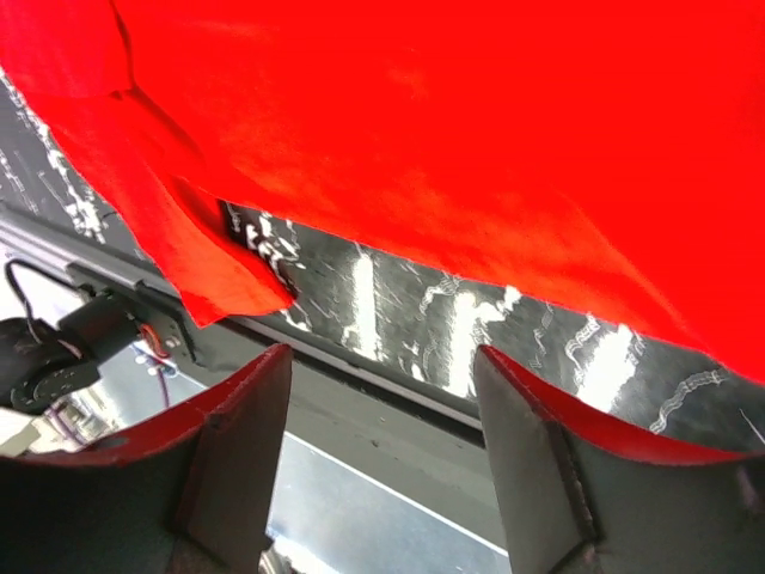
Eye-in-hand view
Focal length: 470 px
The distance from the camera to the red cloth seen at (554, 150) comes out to seven inches.
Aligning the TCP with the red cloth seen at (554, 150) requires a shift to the right.
